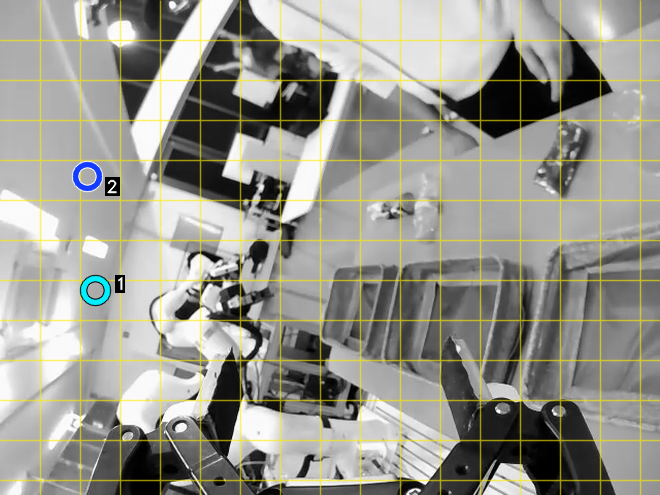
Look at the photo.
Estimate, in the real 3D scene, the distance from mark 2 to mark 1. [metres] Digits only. 1.84
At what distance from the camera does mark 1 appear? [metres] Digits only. 4.23
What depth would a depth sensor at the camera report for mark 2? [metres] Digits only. 3.02
